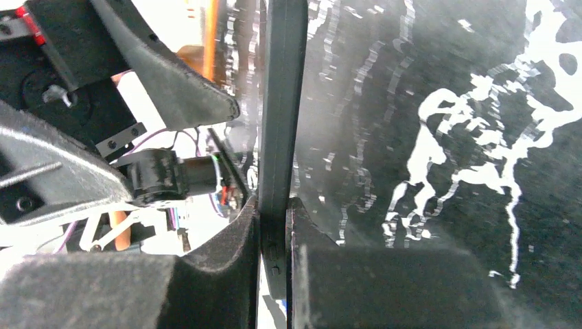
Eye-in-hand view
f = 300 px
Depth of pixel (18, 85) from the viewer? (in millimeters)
Approx. 169 mm.
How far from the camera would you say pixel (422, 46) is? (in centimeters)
Approx. 14.6 cm.
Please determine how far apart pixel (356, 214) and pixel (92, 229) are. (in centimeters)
Approx. 138.0 cm.
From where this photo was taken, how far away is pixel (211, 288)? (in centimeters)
Approx. 4.9 cm.
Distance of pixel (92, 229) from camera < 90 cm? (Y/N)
N.
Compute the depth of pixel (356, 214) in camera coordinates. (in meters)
Approx. 0.208 m.
